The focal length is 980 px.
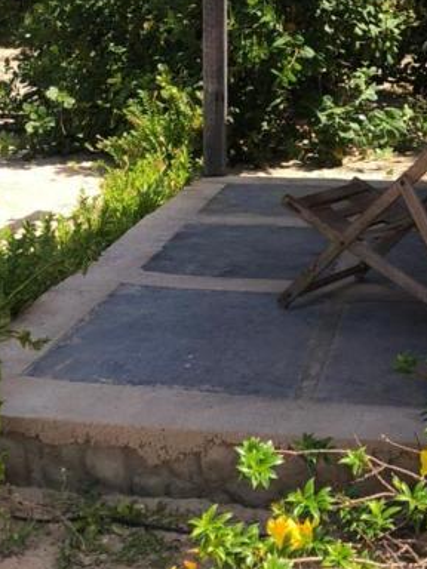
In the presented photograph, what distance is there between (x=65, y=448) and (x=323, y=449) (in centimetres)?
91

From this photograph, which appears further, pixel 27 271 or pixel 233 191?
pixel 233 191

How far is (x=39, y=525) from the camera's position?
271cm

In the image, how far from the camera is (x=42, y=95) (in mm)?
8441

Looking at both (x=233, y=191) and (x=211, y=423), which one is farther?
(x=233, y=191)

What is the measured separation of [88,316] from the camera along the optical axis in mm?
3640

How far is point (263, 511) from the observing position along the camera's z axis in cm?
269

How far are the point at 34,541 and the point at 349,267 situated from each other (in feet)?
5.55

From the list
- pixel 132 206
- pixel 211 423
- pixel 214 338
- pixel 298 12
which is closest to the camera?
pixel 211 423

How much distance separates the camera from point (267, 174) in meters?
6.86

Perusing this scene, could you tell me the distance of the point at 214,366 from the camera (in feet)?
10.3

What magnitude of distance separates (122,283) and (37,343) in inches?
36.4

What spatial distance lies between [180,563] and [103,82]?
590cm

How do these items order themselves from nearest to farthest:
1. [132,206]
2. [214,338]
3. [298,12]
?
1. [214,338]
2. [132,206]
3. [298,12]

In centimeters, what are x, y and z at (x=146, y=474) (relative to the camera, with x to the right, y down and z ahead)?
(-17, 50, 277)

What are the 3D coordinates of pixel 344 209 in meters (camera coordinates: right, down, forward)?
(0.52, -0.30, 3.87)

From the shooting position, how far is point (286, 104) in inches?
286

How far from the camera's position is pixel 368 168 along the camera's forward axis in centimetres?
717

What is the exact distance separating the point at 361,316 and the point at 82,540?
1403 mm

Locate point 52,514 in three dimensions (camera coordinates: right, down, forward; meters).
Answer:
(-0.41, 0.59, 2.74)

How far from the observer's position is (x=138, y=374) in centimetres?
309

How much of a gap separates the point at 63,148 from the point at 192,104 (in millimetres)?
1507

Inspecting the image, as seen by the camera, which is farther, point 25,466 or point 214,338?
point 214,338
